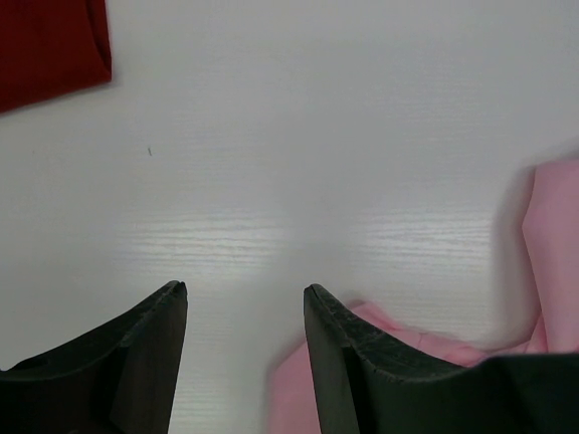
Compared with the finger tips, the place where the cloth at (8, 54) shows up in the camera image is higher.
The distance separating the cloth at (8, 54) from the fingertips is 277 mm.
